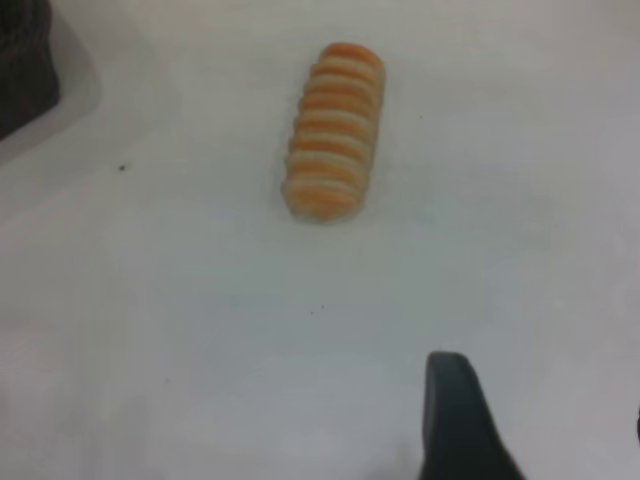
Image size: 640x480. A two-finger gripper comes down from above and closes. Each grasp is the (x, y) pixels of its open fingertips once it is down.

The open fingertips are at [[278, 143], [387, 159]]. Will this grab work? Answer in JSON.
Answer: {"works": true}

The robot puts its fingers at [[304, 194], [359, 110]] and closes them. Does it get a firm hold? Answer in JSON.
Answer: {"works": false, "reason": "too_narrow"}

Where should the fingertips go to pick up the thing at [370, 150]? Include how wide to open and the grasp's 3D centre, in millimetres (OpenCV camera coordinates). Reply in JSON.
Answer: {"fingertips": [[282, 128], [389, 145]], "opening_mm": 84, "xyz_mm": [16, -84, 472]}

